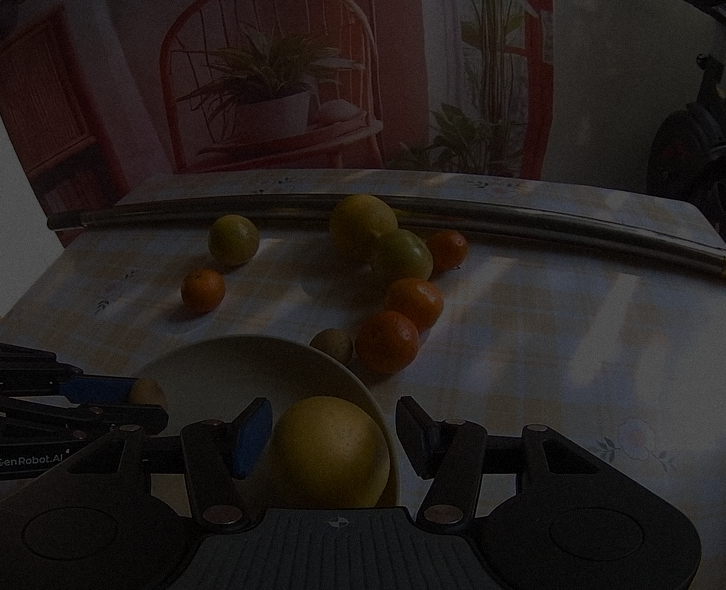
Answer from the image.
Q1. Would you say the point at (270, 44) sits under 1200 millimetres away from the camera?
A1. Yes

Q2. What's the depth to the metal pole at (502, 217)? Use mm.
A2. ~317 millimetres

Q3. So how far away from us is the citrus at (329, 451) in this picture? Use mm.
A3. ~141 millimetres

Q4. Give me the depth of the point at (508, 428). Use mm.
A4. ~197 millimetres

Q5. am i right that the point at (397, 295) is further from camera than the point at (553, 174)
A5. No

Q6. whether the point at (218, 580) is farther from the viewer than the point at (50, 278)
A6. No

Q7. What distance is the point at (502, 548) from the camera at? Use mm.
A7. ~47 millimetres

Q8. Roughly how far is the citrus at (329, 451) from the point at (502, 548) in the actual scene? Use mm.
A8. ~104 millimetres

